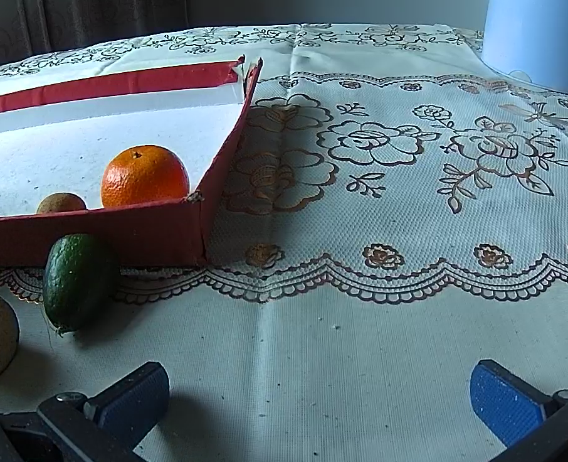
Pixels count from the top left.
front-most of point x=313, y=300, point x=121, y=24 ... point x=313, y=300
point x=241, y=200 distance from lens ... 23.9 centimeters
closer: the dark green fruit seen at x=78, y=282 or point x=301, y=208 ... the dark green fruit seen at x=78, y=282
the tray seen at x=12, y=245 z distance from camera ... 19.0 centimeters
camera-to-point x=141, y=268 distance ... 20.0 centimeters
Euclidean point x=140, y=292–the dark green fruit seen at x=78, y=282 ... 3.0 centimeters
